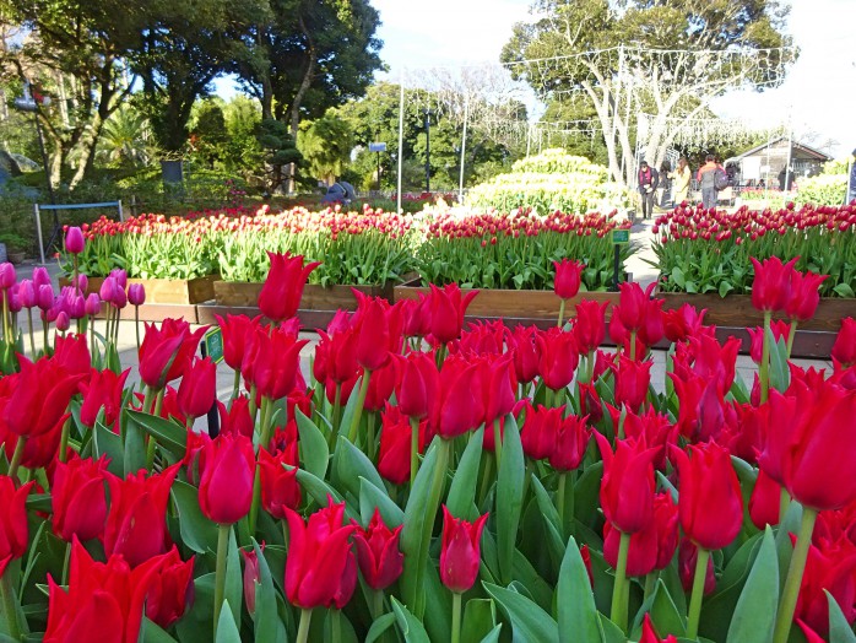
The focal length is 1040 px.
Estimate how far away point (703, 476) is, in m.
0.731
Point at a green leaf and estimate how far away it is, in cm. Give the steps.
Position in the image: (509, 496)
Edges: (504, 582), (513, 417)
Apparent span = sqrt((513 - 504)^2 + (582 - 417)^2) = 165 px
Actual span ≈ 12.7 cm
Distance from the camera = focal length * actual span / apparent span = 1040 * 12.7 / 165 = 80.0 cm
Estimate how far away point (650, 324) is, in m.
0.989
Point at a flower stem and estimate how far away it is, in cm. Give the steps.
Position in the image: (429, 525)
Edges: (417, 617), (444, 439)
Apparent span = sqrt((444 - 417)^2 + (617 - 439)^2) = 180 px
Actual span ≈ 13.5 cm
Distance from the camera = focal length * actual span / apparent span = 1040 * 13.5 / 180 = 78.0 cm
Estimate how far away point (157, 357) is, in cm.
85.8
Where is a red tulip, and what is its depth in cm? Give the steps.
Position in the image: (320, 558)
Edges: (319, 606), (329, 498)
Apparent span = sqrt((329 - 319)^2 + (606 - 498)^2) = 108 px
Actual span ≈ 7.5 cm
Distance from the camera = focal length * actual span / apparent span = 1040 * 7.5 / 108 = 72.2 cm
